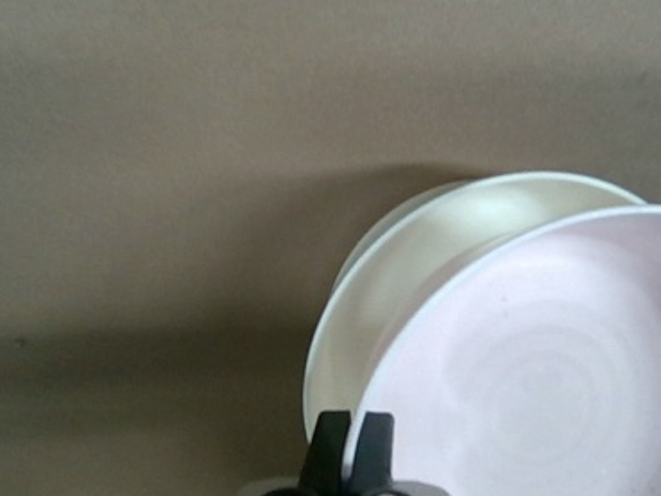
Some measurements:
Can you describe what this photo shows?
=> Two round, shallow dishes, one cream and one pale pink, overlap at the lower right on a plain brown surface. The dark tips of a gripper are at the bottom edge, on either side of the pink dish's rim. Soft shadows fall across the surface to the left.
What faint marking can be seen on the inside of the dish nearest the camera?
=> Faint concentric rings
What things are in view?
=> Two bowl-like dishes, gripper fingers, a brown surface
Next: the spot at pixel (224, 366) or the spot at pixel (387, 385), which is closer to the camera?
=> the spot at pixel (387, 385)
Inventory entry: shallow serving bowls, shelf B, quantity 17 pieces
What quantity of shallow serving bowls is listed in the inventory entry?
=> 17 pieces
